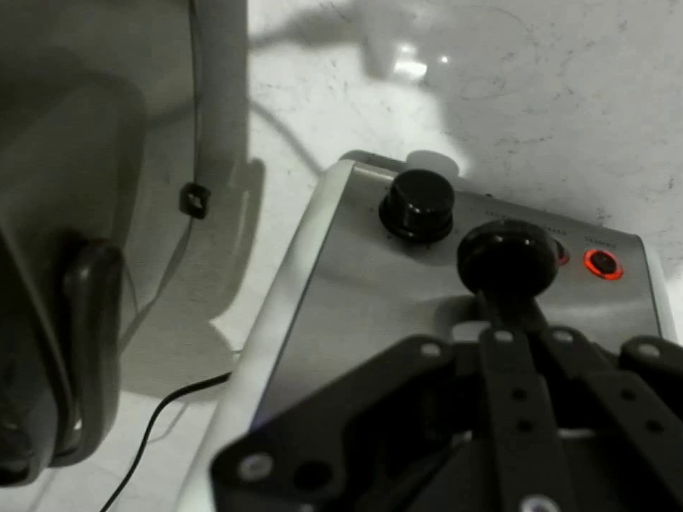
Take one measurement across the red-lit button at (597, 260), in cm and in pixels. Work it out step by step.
Physical size ~ 1.7 cm
Edge pixels: (584, 254), (623, 273)
Size in pixels = sqrt((623 - 584)**2 + (273 - 254)**2) = 43 px
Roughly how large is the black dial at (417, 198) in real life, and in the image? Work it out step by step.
Physical size ~ 2.8 cm
Edge pixels: (414, 241), (419, 170)
Size in pixels = sqrt((419 - 414)**2 + (241 - 170)**2) = 71 px
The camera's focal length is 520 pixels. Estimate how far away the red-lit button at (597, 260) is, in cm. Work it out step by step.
Distance from the camera = focal length * physical size / size in pixels = 520 * 1.7 / 43 = 20.6 cm
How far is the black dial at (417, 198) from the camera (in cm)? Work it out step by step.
Distance from the camera = focal length * physical size / size in pixels = 520 * 2.8 / 71 = 20.5 cm
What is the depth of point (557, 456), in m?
0.080
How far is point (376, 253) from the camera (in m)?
0.193
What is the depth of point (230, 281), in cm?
34.6
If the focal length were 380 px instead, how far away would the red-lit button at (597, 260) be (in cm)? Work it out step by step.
Distance from the camera = focal length * physical size / size in pixels = 380 * 1.7 / 43 = 15.0 cm
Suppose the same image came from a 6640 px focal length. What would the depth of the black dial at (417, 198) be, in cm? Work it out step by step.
Distance from the camera = focal length * physical size / size in pixels = 6640 * 2.8 / 71 = 261.9 cm
